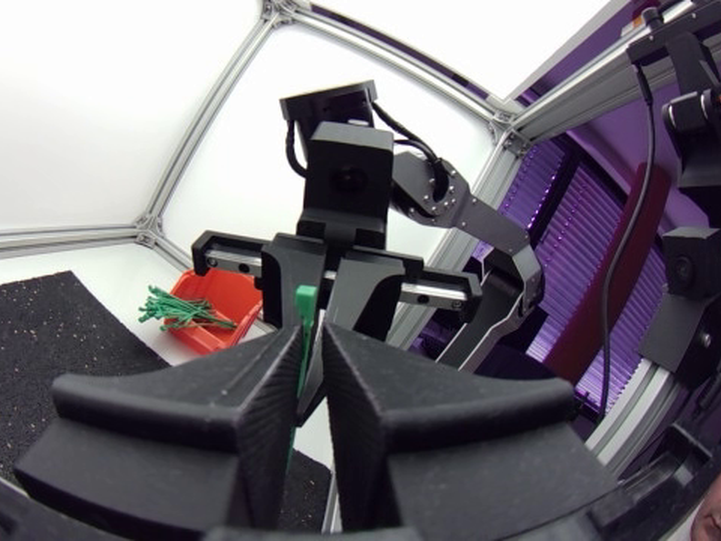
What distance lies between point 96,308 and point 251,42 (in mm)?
755

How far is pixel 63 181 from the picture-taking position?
45.8cm

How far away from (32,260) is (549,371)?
4.798 feet

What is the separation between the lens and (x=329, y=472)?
48.1 cm

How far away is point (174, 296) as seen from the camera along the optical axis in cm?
53.6

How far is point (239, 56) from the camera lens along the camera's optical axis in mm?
734

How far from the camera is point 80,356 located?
34.3 cm

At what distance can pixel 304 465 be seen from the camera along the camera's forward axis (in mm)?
466

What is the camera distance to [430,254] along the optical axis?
842 mm

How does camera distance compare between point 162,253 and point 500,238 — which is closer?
point 500,238

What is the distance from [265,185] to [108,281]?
0.450 meters

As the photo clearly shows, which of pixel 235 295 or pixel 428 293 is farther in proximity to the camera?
pixel 235 295

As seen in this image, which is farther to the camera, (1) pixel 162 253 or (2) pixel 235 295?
(1) pixel 162 253

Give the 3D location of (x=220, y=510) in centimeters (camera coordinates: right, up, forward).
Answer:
(-1.5, -2.8, 3.0)

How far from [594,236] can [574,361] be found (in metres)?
1.135

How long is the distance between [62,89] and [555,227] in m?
2.930

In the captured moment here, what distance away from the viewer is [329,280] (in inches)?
7.04

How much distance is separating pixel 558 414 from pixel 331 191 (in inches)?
6.11

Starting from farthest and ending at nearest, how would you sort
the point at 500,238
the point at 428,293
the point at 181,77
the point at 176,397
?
the point at 181,77 → the point at 500,238 → the point at 428,293 → the point at 176,397

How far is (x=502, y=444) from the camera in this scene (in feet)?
0.135

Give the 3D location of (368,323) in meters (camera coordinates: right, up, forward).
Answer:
(0.005, -0.028, 0.176)

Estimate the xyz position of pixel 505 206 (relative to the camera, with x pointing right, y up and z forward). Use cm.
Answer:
(112.3, 46.4, 242.1)

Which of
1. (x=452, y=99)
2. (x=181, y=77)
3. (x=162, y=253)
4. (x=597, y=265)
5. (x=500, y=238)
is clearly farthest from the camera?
(x=597, y=265)
